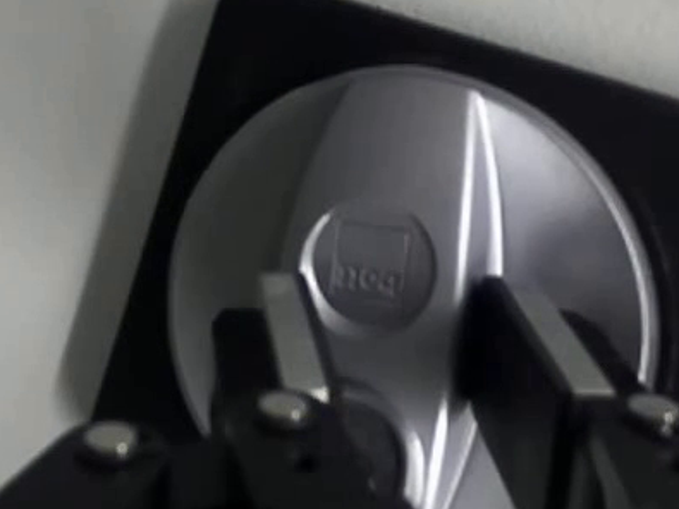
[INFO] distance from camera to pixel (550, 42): 0.18 m
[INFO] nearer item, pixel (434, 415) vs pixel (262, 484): Pixel (262, 484)
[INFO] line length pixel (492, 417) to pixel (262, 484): 0.06 m
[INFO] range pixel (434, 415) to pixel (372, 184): 0.03 m
